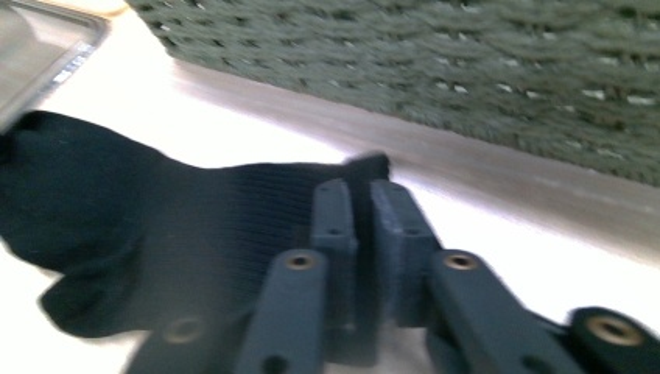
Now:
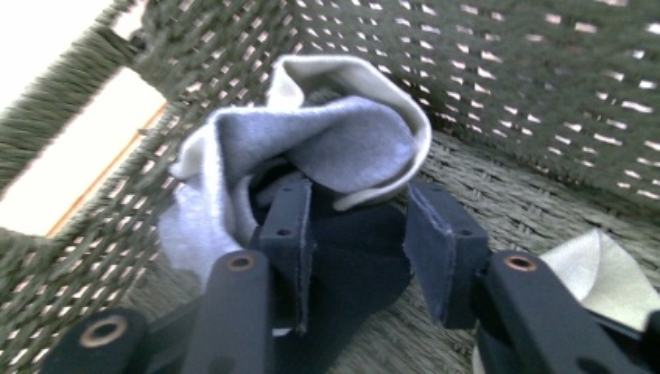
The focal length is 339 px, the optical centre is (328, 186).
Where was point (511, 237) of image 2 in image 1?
out of view
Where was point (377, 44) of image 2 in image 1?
out of view
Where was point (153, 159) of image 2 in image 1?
out of view
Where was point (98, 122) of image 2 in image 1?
out of view
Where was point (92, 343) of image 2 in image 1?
on the gripper
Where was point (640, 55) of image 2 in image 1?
out of view
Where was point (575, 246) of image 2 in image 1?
out of view
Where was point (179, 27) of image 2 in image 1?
out of view
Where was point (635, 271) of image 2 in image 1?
out of view
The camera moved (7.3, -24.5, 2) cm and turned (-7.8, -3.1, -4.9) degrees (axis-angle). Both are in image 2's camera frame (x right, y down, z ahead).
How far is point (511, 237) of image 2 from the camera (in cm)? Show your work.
Match in image 1: out of view, so can't triangulate
Depth by eye: about 15.9 cm
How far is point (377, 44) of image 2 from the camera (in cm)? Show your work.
Match in image 1: out of view, so can't triangulate
Depth by eye: about 17.3 cm
